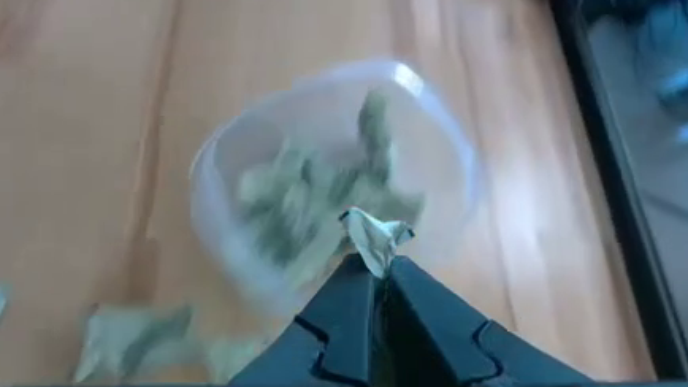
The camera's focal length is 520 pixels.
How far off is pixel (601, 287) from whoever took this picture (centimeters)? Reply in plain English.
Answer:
In camera coordinates, pixel (601, 287) has a depth of 36.2 centimeters.
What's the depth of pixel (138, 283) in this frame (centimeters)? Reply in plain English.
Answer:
The range from the camera to pixel (138, 283) is 19.8 centimeters.
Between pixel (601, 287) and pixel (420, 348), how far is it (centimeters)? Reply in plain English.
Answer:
The distance from pixel (420, 348) to pixel (601, 287) is 33.3 centimeters.
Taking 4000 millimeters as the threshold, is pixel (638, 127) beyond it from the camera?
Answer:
Nope
